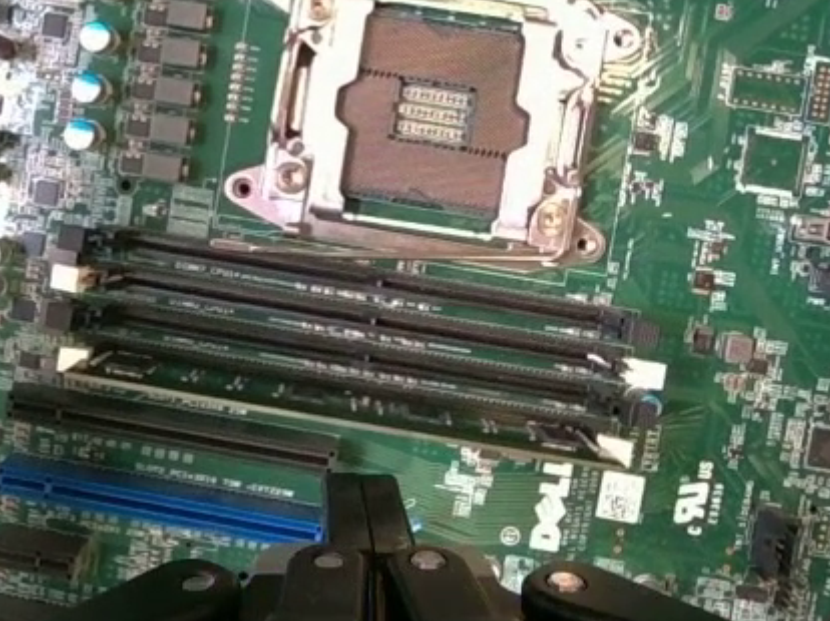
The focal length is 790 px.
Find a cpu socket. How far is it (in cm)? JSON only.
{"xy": [438, 91], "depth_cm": 21.4}
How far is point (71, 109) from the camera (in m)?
0.22
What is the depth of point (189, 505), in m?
0.21
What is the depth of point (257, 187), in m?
0.22
